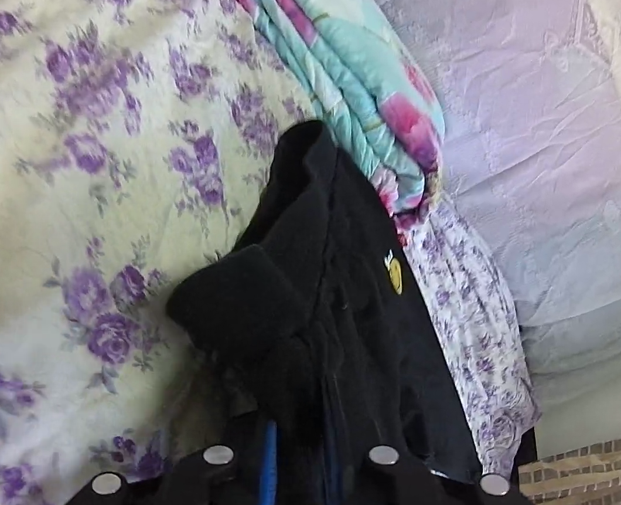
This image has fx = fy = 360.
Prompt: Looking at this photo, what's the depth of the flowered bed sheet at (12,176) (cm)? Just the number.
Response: 9.2

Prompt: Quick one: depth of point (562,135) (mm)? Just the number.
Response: 654

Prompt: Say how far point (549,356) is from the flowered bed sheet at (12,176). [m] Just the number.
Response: 1.242

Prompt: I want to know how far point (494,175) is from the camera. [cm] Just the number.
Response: 75.6

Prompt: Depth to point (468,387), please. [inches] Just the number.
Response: 30.4

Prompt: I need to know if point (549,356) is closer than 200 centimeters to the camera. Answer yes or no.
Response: Yes

